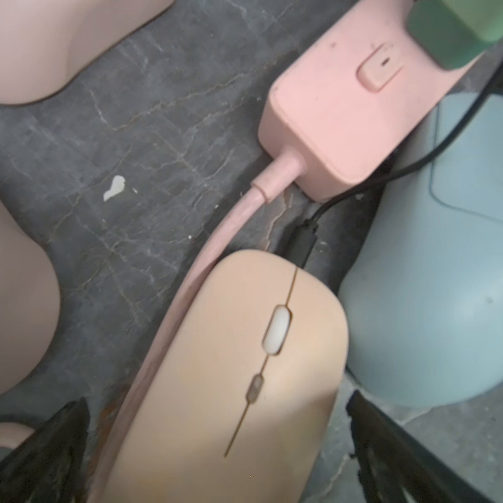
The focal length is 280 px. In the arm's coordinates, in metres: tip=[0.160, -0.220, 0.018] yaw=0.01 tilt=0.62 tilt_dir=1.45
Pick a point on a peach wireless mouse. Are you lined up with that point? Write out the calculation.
Peach wireless mouse: at (243, 369)
Going straight down, the gripper lands at: (217, 413)
Gap right in the image ≈ 0.008 m
Gap up in the image ≈ 0.014 m
Image right, in the arm's axes = (cos(yaw), sin(yaw)) = (cos(0.01), sin(0.01)) = (1.000, 0.010)
Image up, in the arm's axes = (-sin(yaw), cos(yaw)) = (-0.010, 1.000)
Move = gap right × image right + gap up × image up = 0.008 × (1.000, 0.010) + 0.014 × (-0.010, 1.000) = (0.008, 0.014) m
Goal = tip + move = (0.160, -0.220) + (0.008, 0.014) = (0.168, -0.206) m
Distance to move = √(0.008² + 0.014²) = 0.016 m
Lined up (within 0.02 m)? 0.016 < 0.02, so yes
